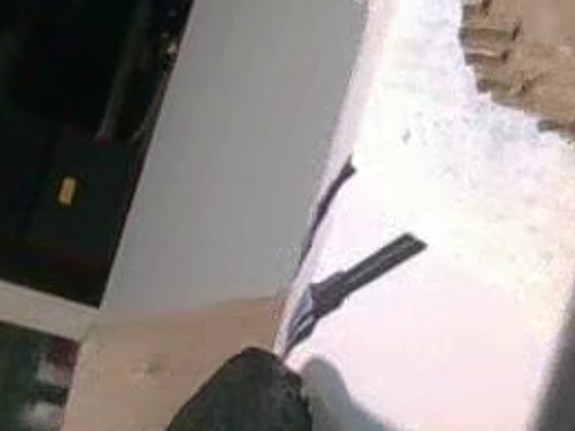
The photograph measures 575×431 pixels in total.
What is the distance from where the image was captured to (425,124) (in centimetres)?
10.2

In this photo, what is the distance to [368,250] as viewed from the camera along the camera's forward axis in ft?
0.336

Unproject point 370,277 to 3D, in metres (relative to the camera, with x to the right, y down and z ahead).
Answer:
(0.009, 0.007, 0.100)

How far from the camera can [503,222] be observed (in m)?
0.086

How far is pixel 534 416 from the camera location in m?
0.076

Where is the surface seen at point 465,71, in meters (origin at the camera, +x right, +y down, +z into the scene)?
(0.020, -0.016, 0.100)

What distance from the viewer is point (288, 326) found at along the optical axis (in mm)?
119

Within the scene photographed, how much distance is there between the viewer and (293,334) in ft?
0.373

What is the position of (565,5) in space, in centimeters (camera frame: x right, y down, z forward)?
(3.0, -2.3, 9.7)

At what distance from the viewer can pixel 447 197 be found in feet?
0.308

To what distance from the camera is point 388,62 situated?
11.1cm

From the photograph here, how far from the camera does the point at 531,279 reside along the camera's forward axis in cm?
8.1
